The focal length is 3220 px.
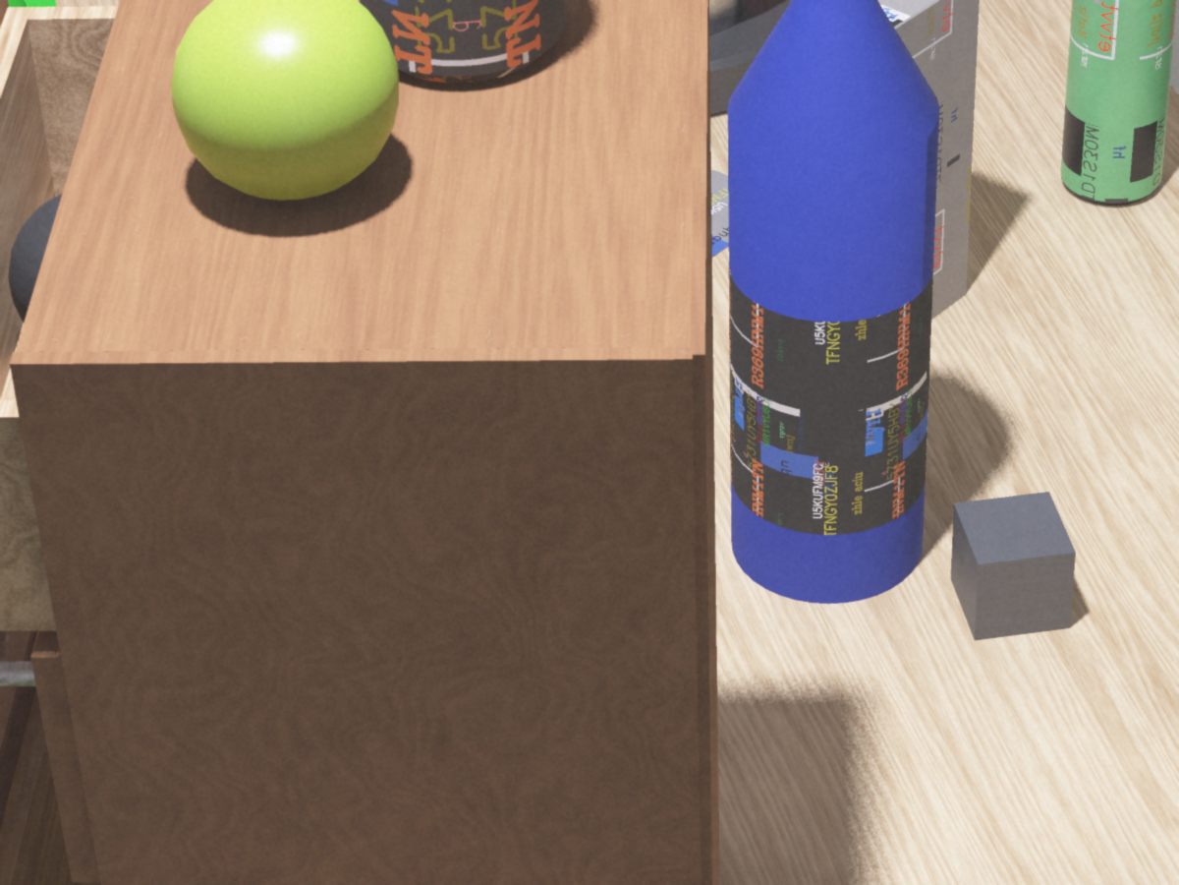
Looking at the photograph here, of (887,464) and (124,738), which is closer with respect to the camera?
(124,738)

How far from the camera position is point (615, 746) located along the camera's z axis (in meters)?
0.964

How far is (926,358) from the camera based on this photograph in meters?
1.398

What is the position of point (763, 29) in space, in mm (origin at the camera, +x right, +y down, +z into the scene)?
(97, -229, 1784)

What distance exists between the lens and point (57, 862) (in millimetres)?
1129

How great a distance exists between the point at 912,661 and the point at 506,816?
46.4 centimetres

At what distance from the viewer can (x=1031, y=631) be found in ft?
4.681

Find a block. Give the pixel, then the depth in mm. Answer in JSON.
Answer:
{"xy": [1012, 565], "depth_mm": 1402}

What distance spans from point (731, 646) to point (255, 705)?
496 millimetres

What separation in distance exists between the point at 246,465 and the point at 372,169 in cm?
10.8

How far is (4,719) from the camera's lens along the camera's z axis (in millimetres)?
1095

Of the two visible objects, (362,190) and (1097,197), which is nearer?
(362,190)

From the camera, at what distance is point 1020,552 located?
1404 millimetres

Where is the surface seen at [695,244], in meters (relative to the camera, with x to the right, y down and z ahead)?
(0.030, -0.057, 0.921)

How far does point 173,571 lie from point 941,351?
73.7 centimetres

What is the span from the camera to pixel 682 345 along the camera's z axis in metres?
0.882

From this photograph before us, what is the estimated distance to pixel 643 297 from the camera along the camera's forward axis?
900 mm

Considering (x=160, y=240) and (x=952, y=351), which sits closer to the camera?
(x=160, y=240)
